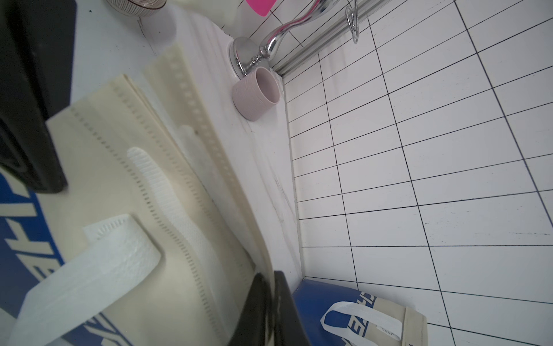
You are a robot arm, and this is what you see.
Is the white handle at (390,326) right of the gripper or left of it? Tell me briefly.
Right.

The bag at (344,316), left or right of the fingertips, and how much? A rough figure will do. Tell me briefly.
145 millimetres to the right to line up with the bag at (344,316).

How far forward until the jaws are level with the bag at (344,316)? A rough figure will do. Tell me briefly.
Still 156 millimetres.

End effector frame, image vertical: up or down toward the bag at (344,316)? Tell me briefly.
Down, toward the bag at (344,316).

